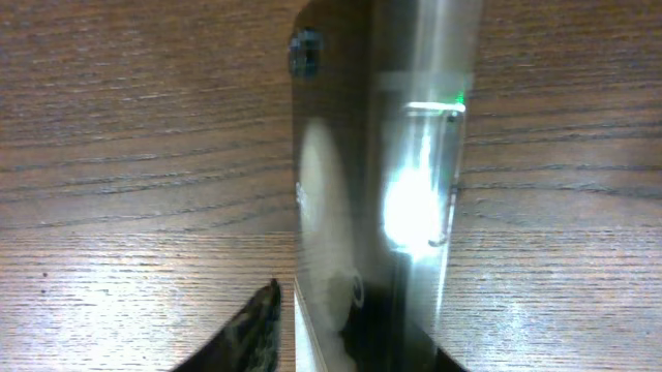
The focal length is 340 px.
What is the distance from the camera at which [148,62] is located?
100 millimetres

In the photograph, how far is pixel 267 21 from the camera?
0.096 m

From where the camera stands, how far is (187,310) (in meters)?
0.125

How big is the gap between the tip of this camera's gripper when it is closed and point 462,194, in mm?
55

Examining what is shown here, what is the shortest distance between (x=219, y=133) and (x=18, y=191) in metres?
0.075

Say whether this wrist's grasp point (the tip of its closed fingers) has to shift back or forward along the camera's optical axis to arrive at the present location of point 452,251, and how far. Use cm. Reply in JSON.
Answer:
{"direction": "forward", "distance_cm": 1.9}

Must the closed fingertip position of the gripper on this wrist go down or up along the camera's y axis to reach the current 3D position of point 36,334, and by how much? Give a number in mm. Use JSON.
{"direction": "down", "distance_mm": 24}

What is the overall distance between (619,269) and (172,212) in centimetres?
15.4

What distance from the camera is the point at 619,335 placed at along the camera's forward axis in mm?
122

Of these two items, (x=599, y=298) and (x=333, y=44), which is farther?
(x=599, y=298)

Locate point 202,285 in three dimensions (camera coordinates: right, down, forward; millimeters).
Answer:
(-47, 36, 121)

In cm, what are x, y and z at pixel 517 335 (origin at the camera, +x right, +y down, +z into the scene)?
(6.9, 5.5, 12.3)

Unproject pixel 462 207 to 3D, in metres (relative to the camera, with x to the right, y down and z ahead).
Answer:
(0.043, 0.007, 0.110)

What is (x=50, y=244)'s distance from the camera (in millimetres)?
120

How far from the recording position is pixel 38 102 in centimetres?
10.5

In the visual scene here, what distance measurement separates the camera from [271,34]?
0.097 meters

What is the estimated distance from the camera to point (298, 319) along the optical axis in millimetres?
121

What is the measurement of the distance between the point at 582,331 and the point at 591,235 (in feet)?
0.127

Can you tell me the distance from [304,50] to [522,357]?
0.441 ft

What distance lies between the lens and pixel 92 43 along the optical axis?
0.099 metres

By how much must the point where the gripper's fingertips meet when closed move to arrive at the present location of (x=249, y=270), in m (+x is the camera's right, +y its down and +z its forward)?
(-0.028, -0.004, 0.024)

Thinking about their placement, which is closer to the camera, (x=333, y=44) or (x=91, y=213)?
(x=333, y=44)

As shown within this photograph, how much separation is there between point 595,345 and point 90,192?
7.44 inches

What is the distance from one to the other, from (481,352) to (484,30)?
0.112 meters
